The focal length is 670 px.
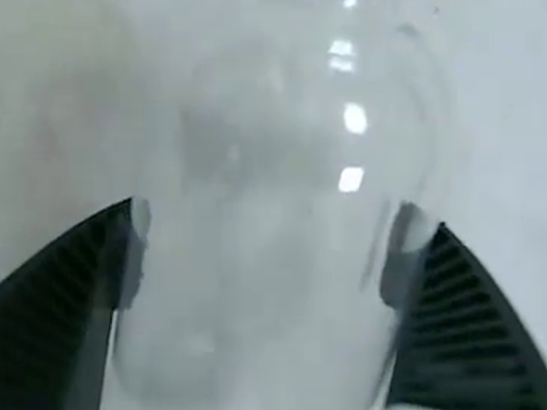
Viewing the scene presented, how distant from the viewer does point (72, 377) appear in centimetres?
9.4

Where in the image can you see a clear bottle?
(312, 91)

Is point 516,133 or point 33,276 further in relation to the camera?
point 516,133

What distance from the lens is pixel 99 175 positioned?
13.9cm

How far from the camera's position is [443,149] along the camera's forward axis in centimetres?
14.7

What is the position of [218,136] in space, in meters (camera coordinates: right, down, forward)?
(-0.011, -0.014, 0.132)

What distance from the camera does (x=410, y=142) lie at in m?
0.141

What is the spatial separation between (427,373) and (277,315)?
0.163 feet

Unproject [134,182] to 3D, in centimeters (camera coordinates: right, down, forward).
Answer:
(-2.9, -0.5, 13.8)

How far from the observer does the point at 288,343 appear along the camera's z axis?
147 mm

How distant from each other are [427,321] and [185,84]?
0.209 feet

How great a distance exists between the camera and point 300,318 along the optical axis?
5.70 inches

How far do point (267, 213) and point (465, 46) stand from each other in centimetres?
5.5

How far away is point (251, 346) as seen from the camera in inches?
5.75

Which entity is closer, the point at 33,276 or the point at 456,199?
the point at 33,276

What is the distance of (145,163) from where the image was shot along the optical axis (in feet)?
0.449

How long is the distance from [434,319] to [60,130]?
0.080 metres
